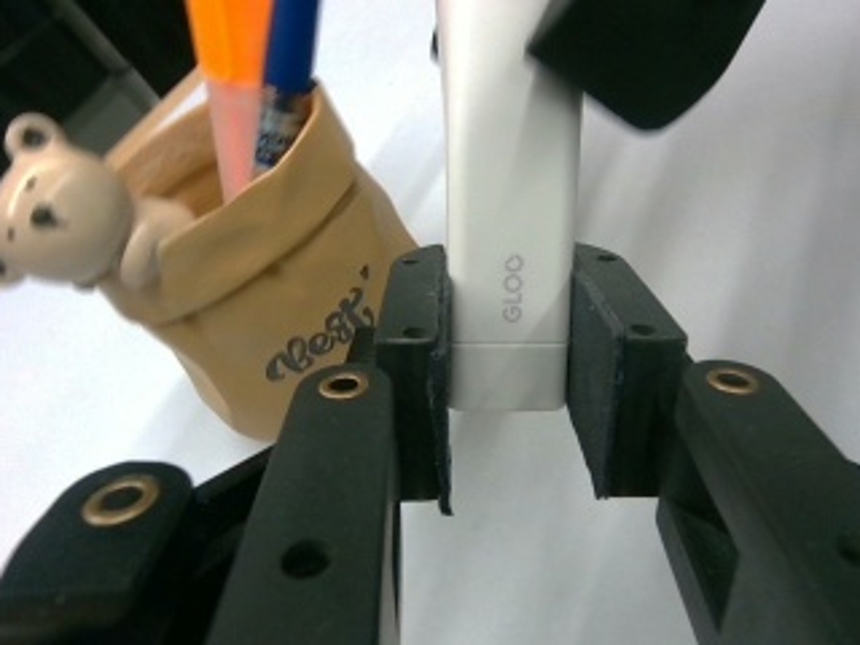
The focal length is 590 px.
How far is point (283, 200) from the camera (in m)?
0.13
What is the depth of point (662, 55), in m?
0.07
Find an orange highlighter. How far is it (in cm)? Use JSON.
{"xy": [243, 30], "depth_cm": 13.7}
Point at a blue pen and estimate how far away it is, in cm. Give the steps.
Location: (288, 95)
Edges: (265, 86), (307, 91)
Apparent span = sqrt((307 - 265)**2 + (91 - 86)**2) = 42 px
Physical span ~ 1.0 cm
Distance = focal length * physical span / apparent span = 590 * 1.0 / 42 = 14.0 cm
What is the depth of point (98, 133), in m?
1.59
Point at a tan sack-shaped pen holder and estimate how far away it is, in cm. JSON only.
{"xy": [245, 275], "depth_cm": 13.7}
